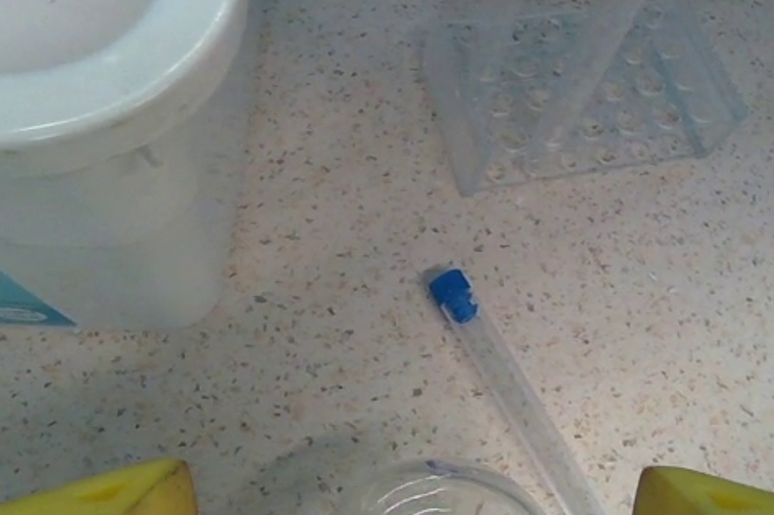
On screen, must the rack seen at [585, 97] move down or up to reach the loose blue-capped tube seen at [535, 432]?

Down

State which side of the image the loose blue-capped tube seen at [535, 432] should be moved toward to align with the gripper.

Left

Is the rack seen at [585, 97] hovering to the left of the claw? Yes or no?

No

